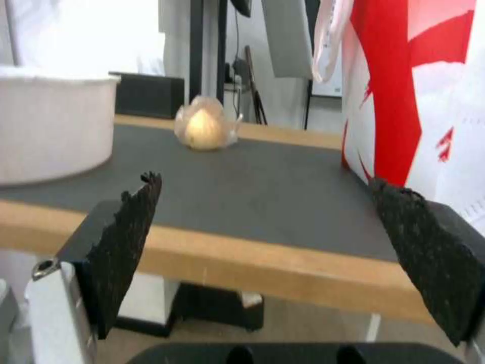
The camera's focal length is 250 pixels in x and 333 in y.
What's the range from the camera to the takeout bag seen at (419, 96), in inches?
Around 9.2 inches.
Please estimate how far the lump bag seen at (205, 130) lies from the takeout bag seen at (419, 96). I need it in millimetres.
Roughly 337 millimetres.
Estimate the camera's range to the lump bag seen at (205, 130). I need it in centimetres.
It's roughly 46.9 centimetres from the lens.
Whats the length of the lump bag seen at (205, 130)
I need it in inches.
I make the lump bag seen at (205, 130) about 5.3 inches.
